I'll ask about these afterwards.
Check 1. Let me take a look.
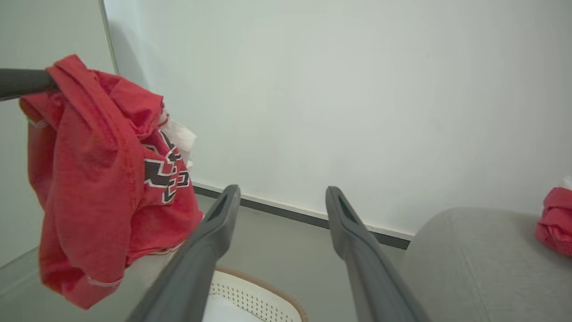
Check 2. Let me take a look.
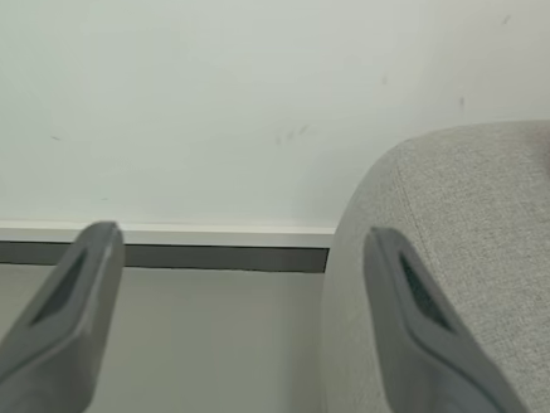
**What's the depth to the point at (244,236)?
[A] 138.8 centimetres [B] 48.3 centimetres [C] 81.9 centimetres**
C

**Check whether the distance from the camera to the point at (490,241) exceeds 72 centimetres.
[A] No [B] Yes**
A

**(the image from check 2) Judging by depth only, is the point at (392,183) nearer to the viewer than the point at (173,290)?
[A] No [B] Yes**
B

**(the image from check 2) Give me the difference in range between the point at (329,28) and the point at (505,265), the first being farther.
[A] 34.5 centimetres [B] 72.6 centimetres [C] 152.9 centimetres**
A

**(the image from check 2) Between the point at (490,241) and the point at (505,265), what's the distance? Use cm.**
2.2 centimetres.

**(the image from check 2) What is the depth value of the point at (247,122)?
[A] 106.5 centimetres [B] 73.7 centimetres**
B

